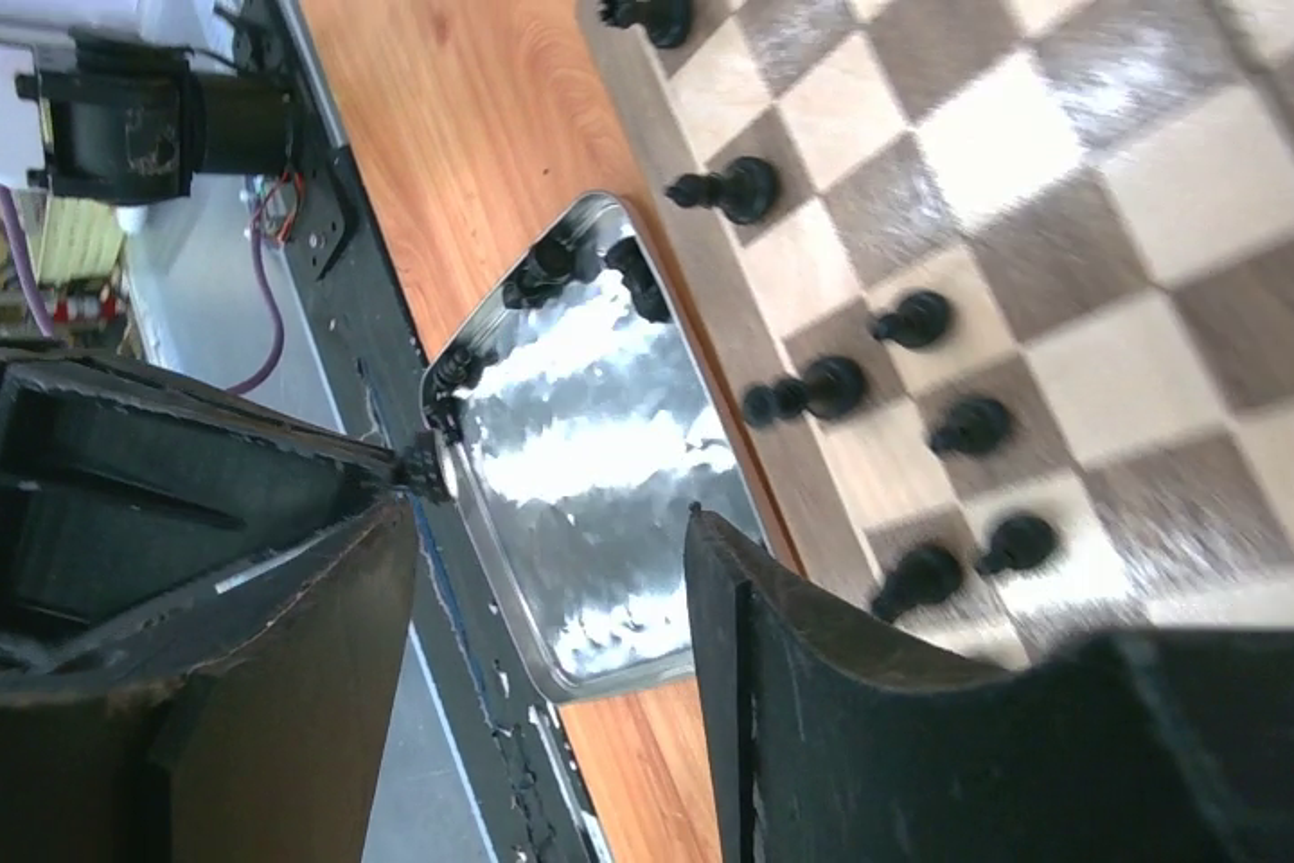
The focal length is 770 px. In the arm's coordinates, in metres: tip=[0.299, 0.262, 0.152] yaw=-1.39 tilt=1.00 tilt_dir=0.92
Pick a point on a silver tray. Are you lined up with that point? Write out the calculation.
Silver tray: at (588, 450)
Where the gripper would land if lowered vertically: (835, 433)
Error right in the image ≈ -0.130 m
Error up in the image ≈ -0.030 m
Image right, in the arm's axes = (cos(yaw), sin(yaw)) = (cos(-1.39), sin(-1.39)) = (0.180, -0.984)
Image up, in the arm's axes = (-sin(yaw), cos(yaw)) = (0.984, 0.180)
Move = error right × image right + error up × image up = -0.130 × (0.180, -0.984) + (-0.030) × (0.984, 0.180) = (-0.053, 0.123) m
New position = tip + move = (0.299, 0.262) + (-0.053, 0.123) = (0.246, 0.385) m
Distance to move = √((-0.053)² + 0.123²) = 0.134 m
Lined up (within 0.02 m)? 0.134 ≥ 0.02, so no
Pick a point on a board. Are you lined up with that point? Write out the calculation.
Board: at (1064, 160)
Where the gripper would land if lowered vertically: (835, 433)
Error right in the image ≈ 0.053 m
Error up in the image ≈ 0.071 m
Image right, in the arm's axes = (cos(yaw), sin(yaw)) = (cos(-1.39), sin(-1.39)) = (0.180, -0.984)
Image up, in the arm's axes = (-sin(yaw), cos(yaw)) = (0.984, 0.180)
Move = error right × image right + error up × image up = 0.053 × (0.180, -0.984) + 0.071 × (0.984, 0.180) = (0.079, -0.039) m
New position = tip + move = (0.299, 0.262) + (0.079, -0.039) = (0.378, 0.223) m
Distance to move = √(0.079² + (-0.039)²) = 0.088 m
Lined up (within 0.02 m)? 0.088 ≥ 0.02, so no
